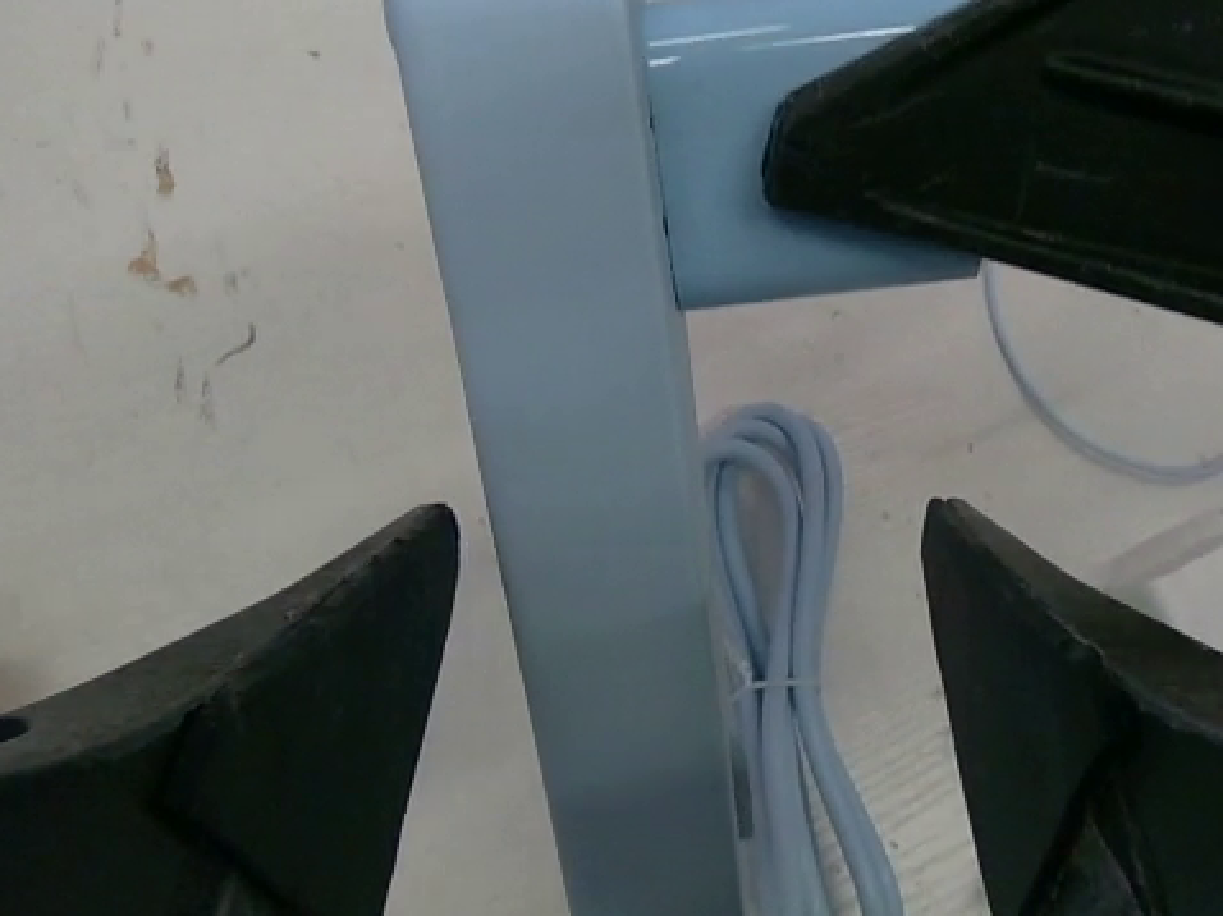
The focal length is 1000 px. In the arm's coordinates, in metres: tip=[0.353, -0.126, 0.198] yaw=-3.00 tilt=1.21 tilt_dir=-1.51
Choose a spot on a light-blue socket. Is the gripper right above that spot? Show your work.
Light-blue socket: pixel (553, 446)
Spot straight below the gripper: (693, 515)
Gap right in the image ≈ -0.021 m
Gap up in the image ≈ 0.005 m
Image right, in the arm's axes = (cos(yaw), sin(yaw)) = (cos(-3.00), sin(-3.00)) = (-0.990, -0.141)
Image up, in the arm's axes = (-sin(yaw), cos(yaw)) = (0.141, -0.990)
Move = gap right * image right + gap up * image up = -0.021 * (-0.990, -0.141) + 0.005 * (0.141, -0.990) = (0.021, -0.002) m
Target = tip + move = (0.353, -0.126) + (0.021, -0.002) = (0.374, -0.128) m
Distance to move = sqrt(0.021^2 + (-0.002)^2) = 0.021 m
Lined up (within 0.02 m)? 0.021 >= 0.02, so no
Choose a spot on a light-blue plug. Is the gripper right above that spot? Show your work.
Light-blue plug: pixel (720, 152)
Spot straight below the gripper: (693, 515)
Gap right in the image ≈ -0.004 m
Gap up in the image ≈ 0.039 m
Image right, in the arm's axes = (cos(yaw), sin(yaw)) = (cos(-3.00), sin(-3.00)) = (-0.990, -0.141)
Image up, in the arm's axes = (-sin(yaw), cos(yaw)) = (0.141, -0.990)
Move = gap right * image right + gap up * image up = -0.004 * (-0.990, -0.141) + 0.039 * (0.141, -0.990) = (0.009, -0.038) m
Target = tip + move = (0.353, -0.126) + (0.009, -0.038) = (0.362, -0.164) m
Distance to move = sqrt(0.009^2 + (-0.038)^2) = 0.039 m
Lined up (within 0.02 m)? 0.039 >= 0.02, so no
